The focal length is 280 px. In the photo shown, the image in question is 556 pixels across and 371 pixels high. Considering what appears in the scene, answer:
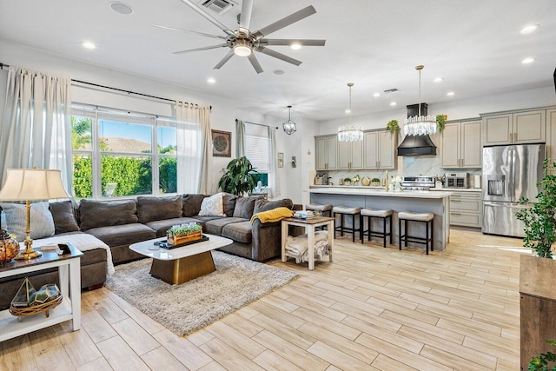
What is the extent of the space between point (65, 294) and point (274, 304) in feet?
6.35

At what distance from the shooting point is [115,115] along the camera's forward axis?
15.4 ft

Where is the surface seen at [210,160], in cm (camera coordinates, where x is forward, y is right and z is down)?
(570, -139, -52)

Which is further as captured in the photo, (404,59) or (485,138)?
(485,138)

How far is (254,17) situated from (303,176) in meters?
5.32

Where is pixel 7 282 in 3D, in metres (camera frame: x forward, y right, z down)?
(2.44, -2.39, 0.86)

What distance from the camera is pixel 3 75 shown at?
3602 millimetres

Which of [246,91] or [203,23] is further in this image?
[246,91]

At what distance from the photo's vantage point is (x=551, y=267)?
160cm

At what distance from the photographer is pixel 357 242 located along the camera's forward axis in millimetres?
5062

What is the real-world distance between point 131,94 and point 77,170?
60.4 inches

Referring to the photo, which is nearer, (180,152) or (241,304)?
(241,304)

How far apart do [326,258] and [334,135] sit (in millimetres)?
5007

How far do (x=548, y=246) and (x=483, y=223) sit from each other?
404 cm

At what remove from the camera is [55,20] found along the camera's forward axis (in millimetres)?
3055

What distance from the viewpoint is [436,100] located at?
627 cm

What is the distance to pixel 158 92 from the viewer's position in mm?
5109

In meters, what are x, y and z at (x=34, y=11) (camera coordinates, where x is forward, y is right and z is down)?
(2.89, -2.55, -1.81)

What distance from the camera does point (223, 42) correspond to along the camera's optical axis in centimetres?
358

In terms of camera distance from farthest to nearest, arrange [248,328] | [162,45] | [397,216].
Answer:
[397,216] → [162,45] → [248,328]

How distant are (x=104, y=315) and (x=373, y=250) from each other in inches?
148

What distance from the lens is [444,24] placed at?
3.08 m

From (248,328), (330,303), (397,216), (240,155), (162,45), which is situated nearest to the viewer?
(248,328)
